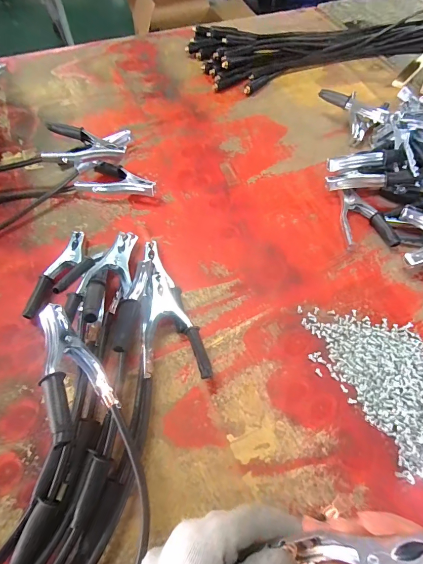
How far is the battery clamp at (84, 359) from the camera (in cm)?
33.0
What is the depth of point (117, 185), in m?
0.535
